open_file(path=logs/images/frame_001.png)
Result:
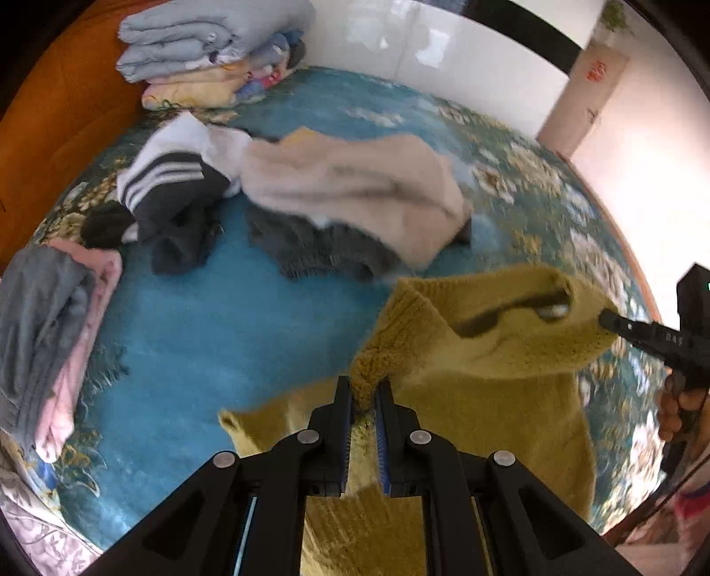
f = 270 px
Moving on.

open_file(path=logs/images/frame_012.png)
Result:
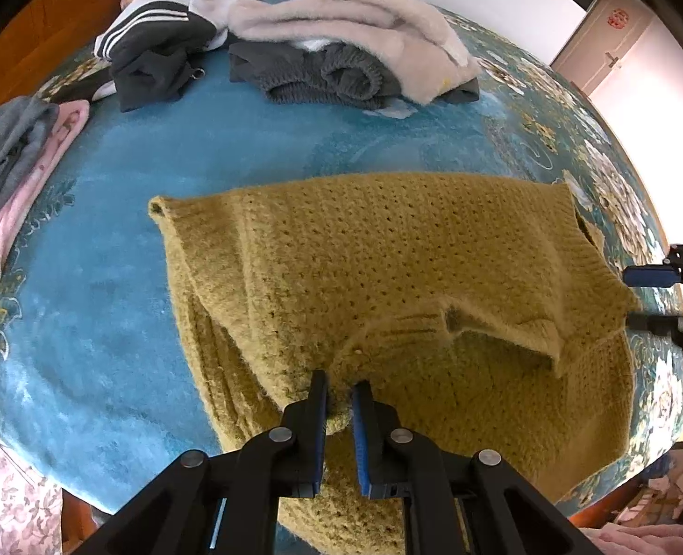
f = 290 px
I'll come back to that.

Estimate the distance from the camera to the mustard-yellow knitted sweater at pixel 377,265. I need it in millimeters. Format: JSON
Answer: {"answer_mm": 142}
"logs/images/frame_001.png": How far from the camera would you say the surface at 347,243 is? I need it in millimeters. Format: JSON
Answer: {"answer_mm": 312}
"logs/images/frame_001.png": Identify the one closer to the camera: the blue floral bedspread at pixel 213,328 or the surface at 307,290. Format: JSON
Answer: {"answer": "blue floral bedspread at pixel 213,328"}
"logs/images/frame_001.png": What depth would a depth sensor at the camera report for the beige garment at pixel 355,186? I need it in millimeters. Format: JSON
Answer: {"answer_mm": 293}
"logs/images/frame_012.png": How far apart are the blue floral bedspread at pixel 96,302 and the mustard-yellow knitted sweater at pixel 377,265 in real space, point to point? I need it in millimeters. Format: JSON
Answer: {"answer_mm": 209}
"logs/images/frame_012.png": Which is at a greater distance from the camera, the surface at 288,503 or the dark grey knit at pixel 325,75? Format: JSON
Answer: {"answer": "dark grey knit at pixel 325,75"}
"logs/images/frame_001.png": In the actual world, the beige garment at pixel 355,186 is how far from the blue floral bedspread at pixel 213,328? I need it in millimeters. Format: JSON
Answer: {"answer_mm": 237}
